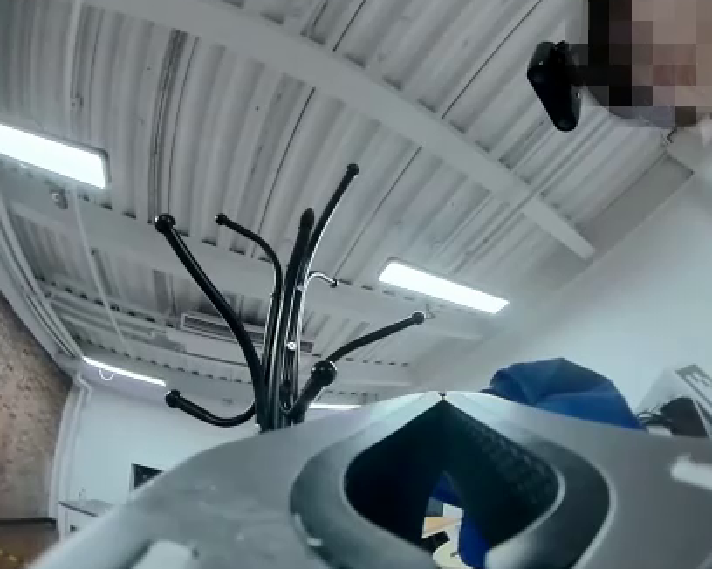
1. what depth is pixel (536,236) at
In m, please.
2.19 metres
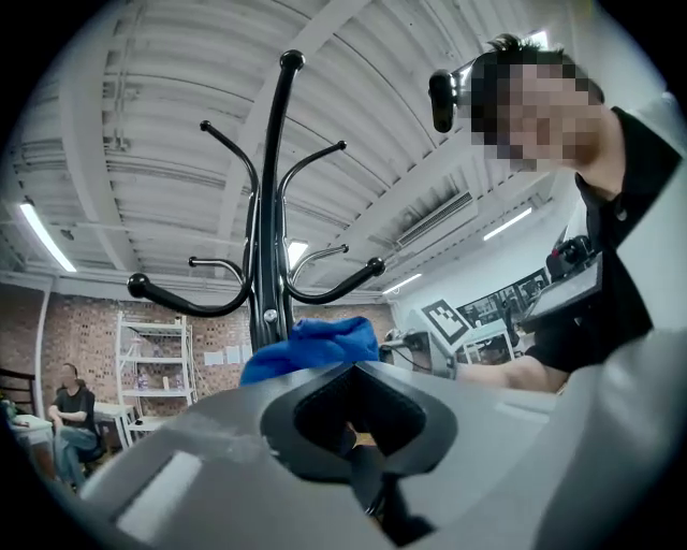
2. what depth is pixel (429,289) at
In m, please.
4.74 metres
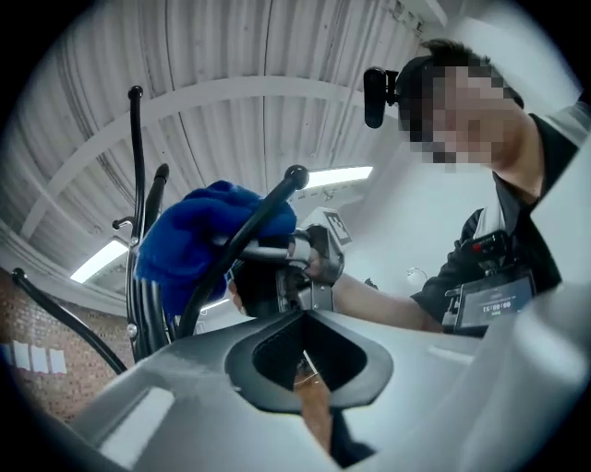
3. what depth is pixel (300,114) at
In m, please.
1.22 metres
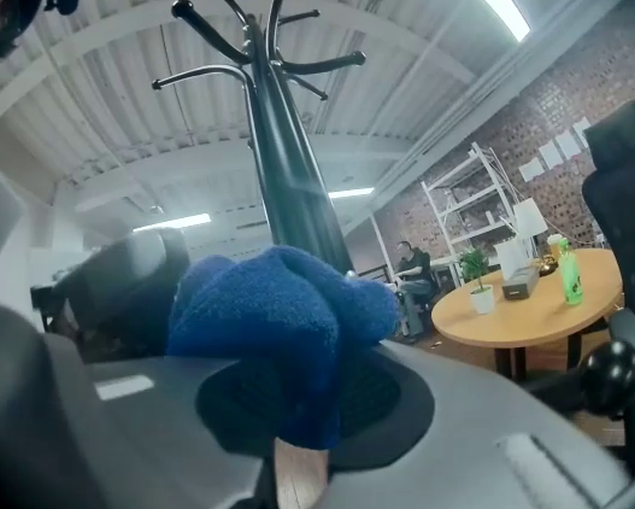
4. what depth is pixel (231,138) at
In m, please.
1.86 metres
